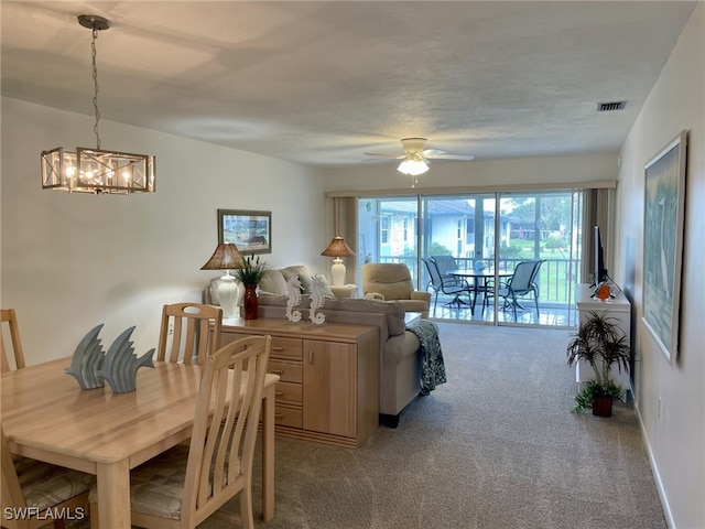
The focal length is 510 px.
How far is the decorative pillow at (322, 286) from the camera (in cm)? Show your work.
Edge pixels: (309, 287), (335, 296)
Real size ≈ 20.6 cm
Size in the image = √((335 - 309)² + (296 - 287)²) = 28 px
Distance from the camera = focal length · real size / size in the image = 510 · 20.6 / 28 = 375.2 cm
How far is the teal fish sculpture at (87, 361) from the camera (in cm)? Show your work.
Edge pixels: (93, 327), (91, 389)
Real size ≈ 28.7 cm
Size in the image = √((93 - 91)² + (389 - 327)²) = 62 px
Distance from the camera = focal length · real size / size in the image = 510 · 28.7 / 62 = 236.1 cm
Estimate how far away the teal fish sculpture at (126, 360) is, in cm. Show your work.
Edge pixels: (152, 348), (114, 393)
Real size ≈ 26.9 cm
Size in the image = √((152 - 114)² + (393 - 348)²) = 59 px
Distance from the camera = focal length · real size / size in the image = 510 · 26.9 / 59 = 232.5 cm
